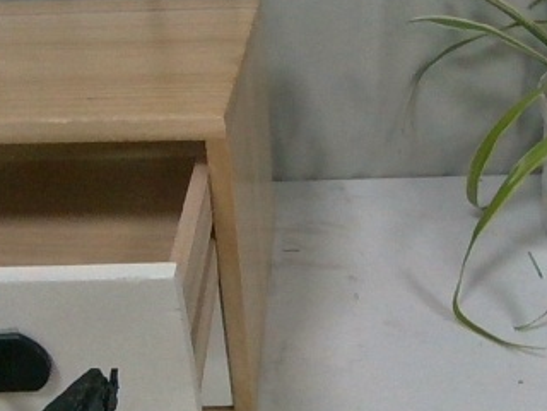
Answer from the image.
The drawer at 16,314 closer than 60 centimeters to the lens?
yep
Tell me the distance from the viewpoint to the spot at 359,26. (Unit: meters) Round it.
Estimated at 0.63 meters.
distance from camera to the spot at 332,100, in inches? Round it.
The camera is 26 inches from the spot at 332,100.
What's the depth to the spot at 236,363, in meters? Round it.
Estimated at 0.41 meters.
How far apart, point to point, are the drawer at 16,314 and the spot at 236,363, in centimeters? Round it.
approx 18 centimeters
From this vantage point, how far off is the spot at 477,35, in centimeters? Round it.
It's about 63 centimeters away.
